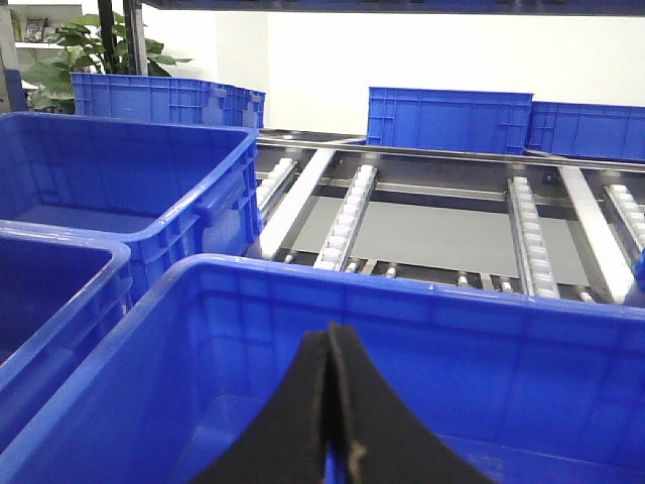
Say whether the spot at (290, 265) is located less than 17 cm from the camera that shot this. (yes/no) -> No
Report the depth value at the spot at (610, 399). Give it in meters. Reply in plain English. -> The camera sees the spot at (610, 399) at a depth of 0.392 m.
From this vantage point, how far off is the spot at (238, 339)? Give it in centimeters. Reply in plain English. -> From where the picture was taken, the spot at (238, 339) is about 45.7 cm away.
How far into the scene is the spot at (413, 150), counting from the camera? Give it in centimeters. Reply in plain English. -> The camera sees the spot at (413, 150) at a depth of 105.8 cm.
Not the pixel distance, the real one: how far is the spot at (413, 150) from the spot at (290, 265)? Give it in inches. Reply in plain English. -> Going straight from the spot at (413, 150) to the spot at (290, 265) covers 27.8 in.
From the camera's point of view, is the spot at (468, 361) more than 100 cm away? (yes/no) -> No
